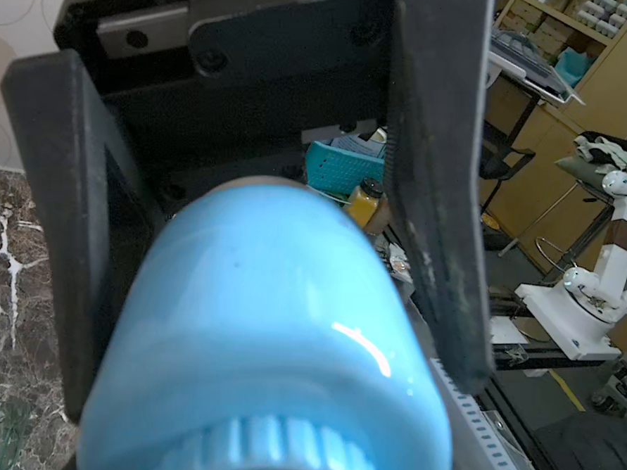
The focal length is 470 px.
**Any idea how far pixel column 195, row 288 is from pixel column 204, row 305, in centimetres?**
0.5 cm

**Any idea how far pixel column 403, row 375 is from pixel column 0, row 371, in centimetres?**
46.7 cm

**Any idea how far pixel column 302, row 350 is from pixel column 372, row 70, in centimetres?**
9.3 cm

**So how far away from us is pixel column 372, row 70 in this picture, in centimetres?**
13.4 cm

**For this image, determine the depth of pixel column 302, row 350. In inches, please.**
2.5 in

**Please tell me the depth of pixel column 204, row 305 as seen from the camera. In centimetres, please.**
6.9 cm

